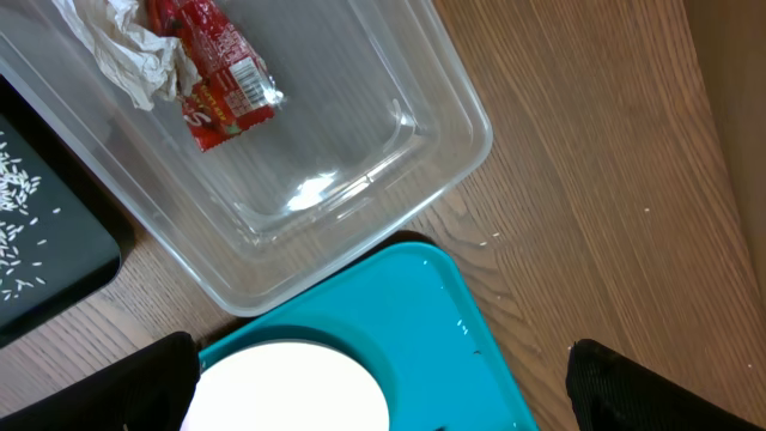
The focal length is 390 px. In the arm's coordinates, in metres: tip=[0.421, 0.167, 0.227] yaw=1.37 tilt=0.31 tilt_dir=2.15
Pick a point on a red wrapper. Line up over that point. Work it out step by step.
Red wrapper: pixel (232, 101)
Spot straight below the gripper: (321, 190)
Offset right in the image ≈ -0.059 m
Offset up in the image ≈ 0.068 m
Image right, in the arm's axes = (cos(yaw), sin(yaw)) = (cos(1.37), sin(1.37)) = (0.199, 0.980)
Image up, in the arm's axes = (-sin(yaw), cos(yaw)) = (-0.980, 0.199)
Move = offset right × image right + offset up × image up = -0.059 × (0.199, 0.980) + 0.068 × (-0.980, 0.199) = (-0.078, -0.044) m
Goal = tip + move = (0.421, 0.167) + (-0.078, -0.044) = (0.343, 0.123) m
Distance to move = √((-0.078)² + (-0.044)²) = 0.090 m
Lined up already (within 0.02 m)? 0.090 ≥ 0.02, so no
